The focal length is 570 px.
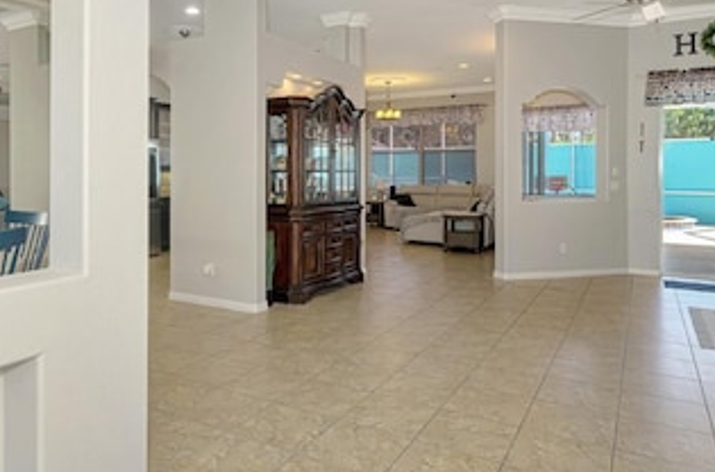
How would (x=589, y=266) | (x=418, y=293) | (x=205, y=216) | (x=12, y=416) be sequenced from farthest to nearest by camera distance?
(x=589, y=266), (x=418, y=293), (x=205, y=216), (x=12, y=416)

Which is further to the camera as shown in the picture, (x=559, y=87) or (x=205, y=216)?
(x=559, y=87)

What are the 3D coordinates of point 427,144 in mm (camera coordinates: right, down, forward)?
(1498, -2117, 12822)

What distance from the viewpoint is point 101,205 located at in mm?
1858

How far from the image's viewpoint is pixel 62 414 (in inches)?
71.4

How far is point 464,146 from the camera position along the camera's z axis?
40.9ft

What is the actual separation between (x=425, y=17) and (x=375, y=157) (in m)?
6.84

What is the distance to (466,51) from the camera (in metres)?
8.44

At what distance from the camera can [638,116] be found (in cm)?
687

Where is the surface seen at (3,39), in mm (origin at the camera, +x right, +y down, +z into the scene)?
(-4594, -2546, 6756)

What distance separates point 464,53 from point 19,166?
6.28 meters

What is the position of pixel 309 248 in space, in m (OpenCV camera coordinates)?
(-0.49, 0.09, 5.58)

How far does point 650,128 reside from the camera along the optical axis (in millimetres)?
6851

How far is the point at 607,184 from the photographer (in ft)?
23.2

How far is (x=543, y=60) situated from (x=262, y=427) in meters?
5.48

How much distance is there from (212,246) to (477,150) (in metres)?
8.38

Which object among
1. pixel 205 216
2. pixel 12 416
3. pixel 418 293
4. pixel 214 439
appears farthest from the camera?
pixel 418 293

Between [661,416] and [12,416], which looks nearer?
[12,416]

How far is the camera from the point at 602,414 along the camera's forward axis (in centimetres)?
316

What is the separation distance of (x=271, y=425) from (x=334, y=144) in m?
3.64

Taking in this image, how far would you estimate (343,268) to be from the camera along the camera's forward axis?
20.4ft

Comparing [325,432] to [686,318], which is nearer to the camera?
[325,432]

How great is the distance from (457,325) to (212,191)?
2360mm
